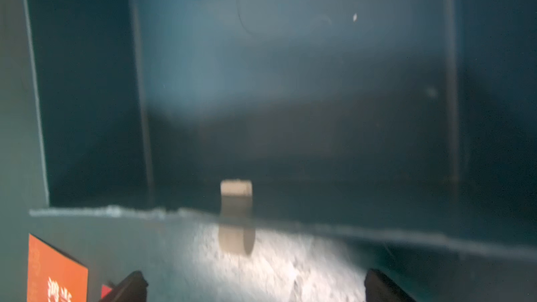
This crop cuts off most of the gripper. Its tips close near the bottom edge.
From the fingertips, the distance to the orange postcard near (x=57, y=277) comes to twenty-four centimetres.
